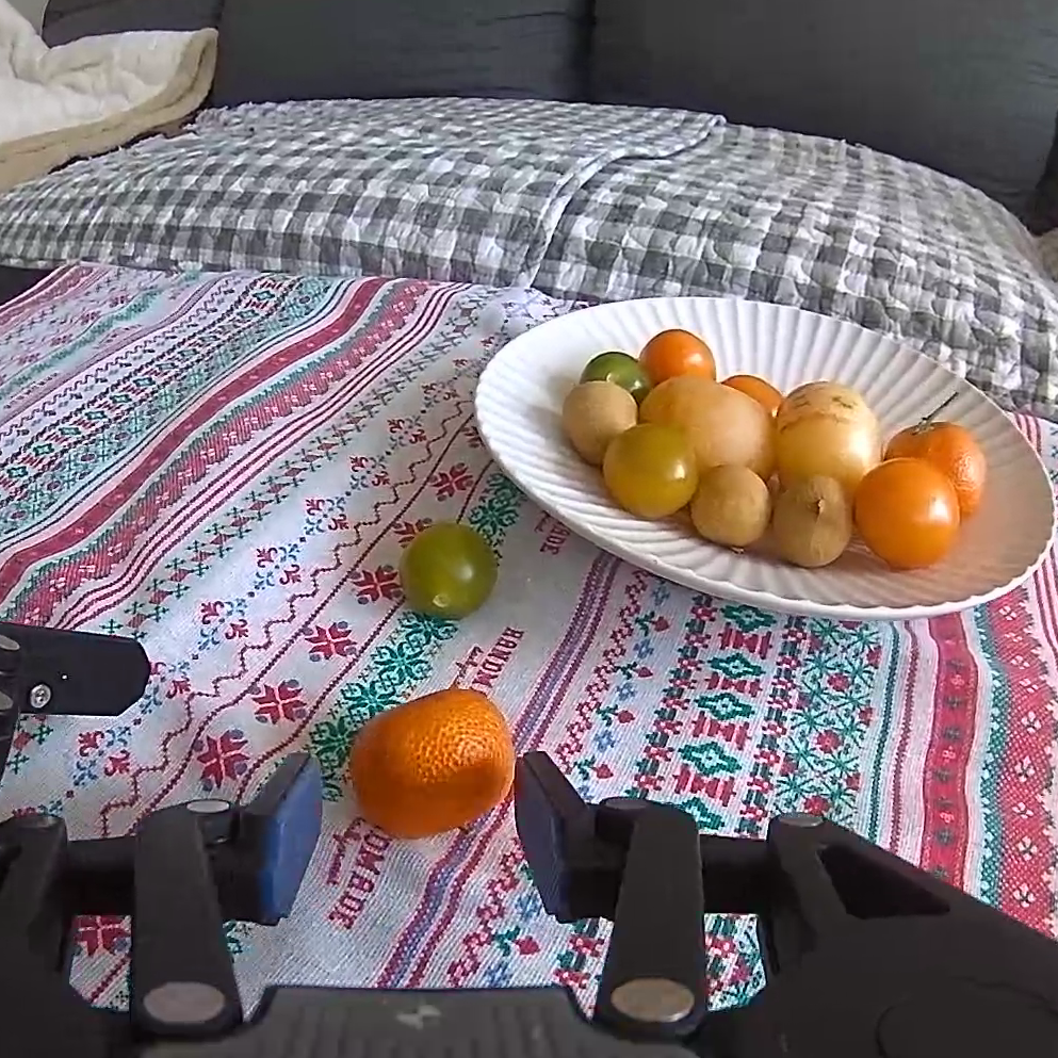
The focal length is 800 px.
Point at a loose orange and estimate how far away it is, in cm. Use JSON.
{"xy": [435, 764], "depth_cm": 15.9}
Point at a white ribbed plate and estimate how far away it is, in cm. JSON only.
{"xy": [989, 546], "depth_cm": 19.8}
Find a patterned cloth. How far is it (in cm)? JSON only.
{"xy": [168, 460], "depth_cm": 31.3}
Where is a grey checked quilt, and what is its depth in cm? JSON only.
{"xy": [424, 183], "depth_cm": 45.0}
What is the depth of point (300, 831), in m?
0.110
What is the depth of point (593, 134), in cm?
59.9
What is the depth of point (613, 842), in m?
0.097
